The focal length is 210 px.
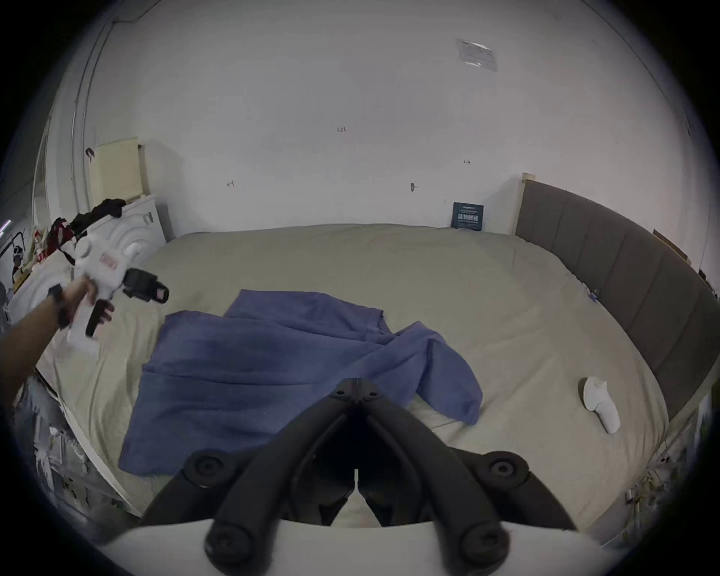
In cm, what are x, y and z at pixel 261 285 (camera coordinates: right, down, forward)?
(-26.7, -0.9, 53.7)

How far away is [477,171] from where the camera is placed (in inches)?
34.17

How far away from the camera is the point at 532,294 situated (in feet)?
1.51

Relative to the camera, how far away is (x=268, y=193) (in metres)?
1.00

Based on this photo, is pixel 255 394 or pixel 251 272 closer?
pixel 255 394

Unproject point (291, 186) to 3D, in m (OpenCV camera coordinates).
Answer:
(-0.349, -0.521, 0.980)

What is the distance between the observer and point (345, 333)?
37.3 centimetres

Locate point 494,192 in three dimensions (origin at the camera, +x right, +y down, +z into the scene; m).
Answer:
(0.711, -0.510, 0.910)

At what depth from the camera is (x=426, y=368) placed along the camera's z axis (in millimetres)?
271

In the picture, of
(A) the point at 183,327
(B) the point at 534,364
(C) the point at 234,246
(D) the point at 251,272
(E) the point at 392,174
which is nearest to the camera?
(B) the point at 534,364

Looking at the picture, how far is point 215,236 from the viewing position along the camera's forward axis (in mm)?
976

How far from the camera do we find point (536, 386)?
0.26 meters

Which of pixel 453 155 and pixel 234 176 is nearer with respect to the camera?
pixel 453 155

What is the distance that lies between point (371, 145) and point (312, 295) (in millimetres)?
807

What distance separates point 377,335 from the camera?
1.228 ft

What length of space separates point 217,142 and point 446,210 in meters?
1.32

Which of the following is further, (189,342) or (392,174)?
(392,174)

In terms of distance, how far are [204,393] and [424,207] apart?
1108mm

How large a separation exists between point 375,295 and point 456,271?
0.27 m

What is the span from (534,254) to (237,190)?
58.34 inches

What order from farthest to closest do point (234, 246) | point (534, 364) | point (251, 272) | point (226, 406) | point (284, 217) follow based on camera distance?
point (284, 217), point (234, 246), point (251, 272), point (534, 364), point (226, 406)

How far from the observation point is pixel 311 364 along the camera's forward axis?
0.32 metres

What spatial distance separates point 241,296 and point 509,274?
764mm
